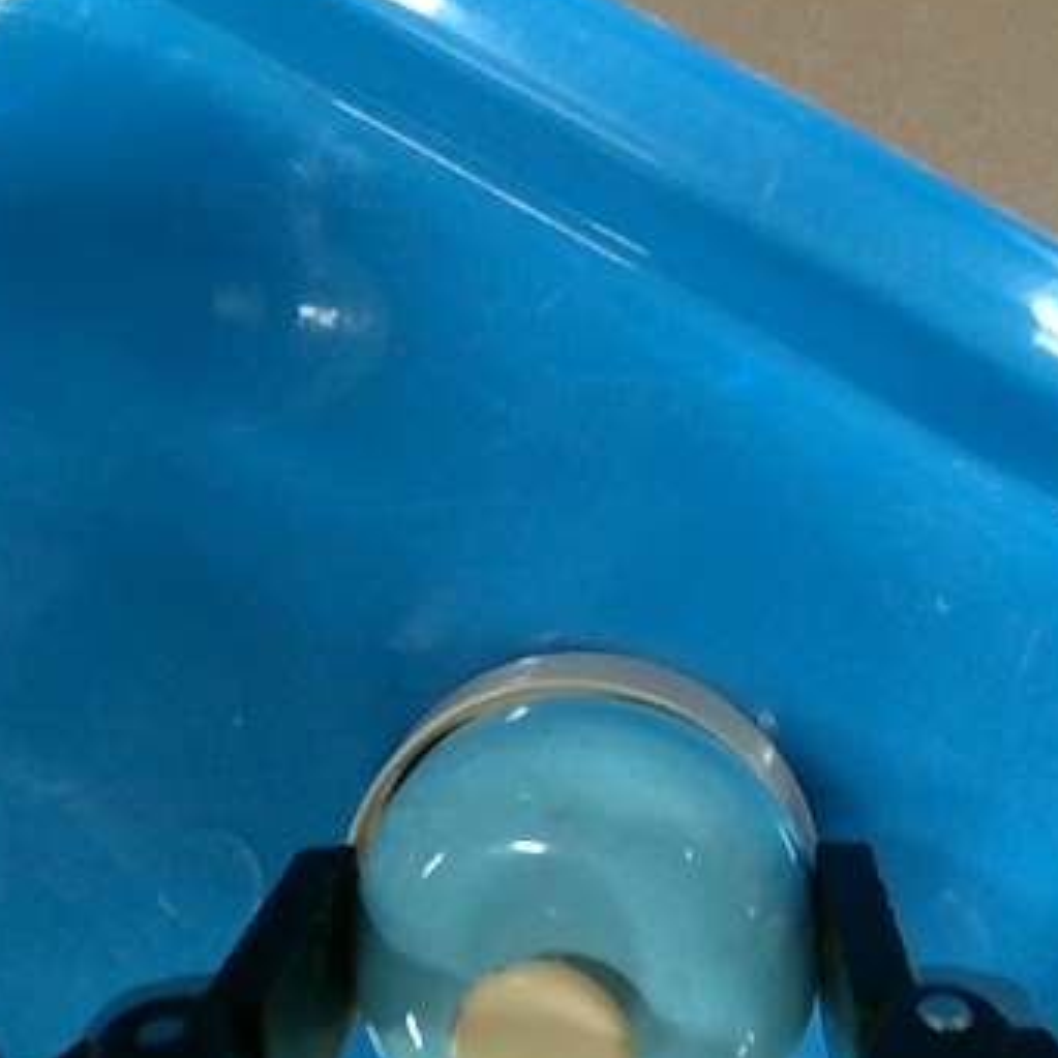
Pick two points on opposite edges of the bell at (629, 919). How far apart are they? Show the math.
Actual size ≈ 5.3 cm
Edge pixels: (357, 928), (813, 914)
Apparent size = √((813 - 357)² + (928 - 914)²) = 456 px
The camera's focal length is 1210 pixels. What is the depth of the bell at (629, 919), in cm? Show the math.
Distance = focal length × actual size / apparent size = 1210 × 5.3 / 456 = 14.1 cm
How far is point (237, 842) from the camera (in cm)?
17.3
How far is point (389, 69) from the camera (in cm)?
14.4
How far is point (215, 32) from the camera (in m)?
0.160
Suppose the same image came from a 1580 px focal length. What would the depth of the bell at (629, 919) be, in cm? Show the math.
Distance = focal length × actual size / apparent size = 1580 × 5.3 / 456 = 18.4 cm
